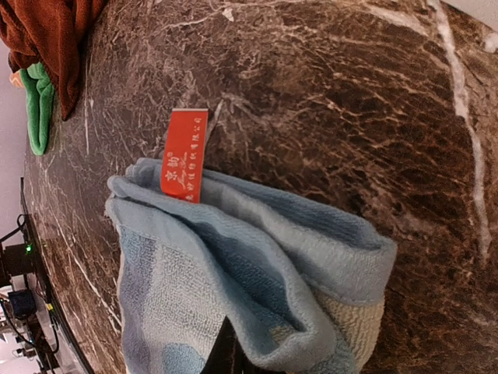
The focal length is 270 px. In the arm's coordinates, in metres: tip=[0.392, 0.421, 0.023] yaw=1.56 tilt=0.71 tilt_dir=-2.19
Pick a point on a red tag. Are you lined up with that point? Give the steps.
Red tag: pixel (184, 149)
Where the gripper would land if it went straight down: (254, 314)
Gap right in the image ≈ -0.026 m
Gap up in the image ≈ 0.066 m
Image right, in the arm's axes = (cos(yaw), sin(yaw)) = (cos(1.56), sin(1.56)) = (0.011, 1.000)
Image up, in the arm's axes = (-sin(yaw), cos(yaw)) = (-1.000, 0.011)
Move = gap right · image right + gap up · image up = -0.026 · (0.011, 1.000) + 0.066 · (-1.000, 0.011) = (-0.066, -0.025) m
New position = tip + move = (0.392, 0.421) + (-0.066, -0.025) = (0.326, 0.396) m
Length of the move = √((-0.066)² + (-0.025)²) = 0.071 m
Lined up (within 0.02 m)? 0.071 ≥ 0.02, so no
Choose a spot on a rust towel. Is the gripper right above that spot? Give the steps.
Rust towel: pixel (42, 31)
Where the gripper would land if it went straight down: (254, 314)
Gap right in the image ≈ -0.208 m
Gap up in the image ≈ 0.197 m
Image right, in the arm's axes = (cos(yaw), sin(yaw)) = (cos(1.56), sin(1.56)) = (0.011, 1.000)
Image up, in the arm's axes = (-sin(yaw), cos(yaw)) = (-1.000, 0.011)
Move = gap right · image right + gap up · image up = -0.208 · (0.011, 1.000) + 0.197 · (-1.000, 0.011) = (-0.199, -0.206) m
New position = tip + move = (0.392, 0.421) + (-0.199, -0.206) = (0.193, 0.215) m
Length of the move = √((-0.199)² + (-0.206)²) = 0.286 m
Lined up (within 0.02 m)? 0.286 ≥ 0.02, so no
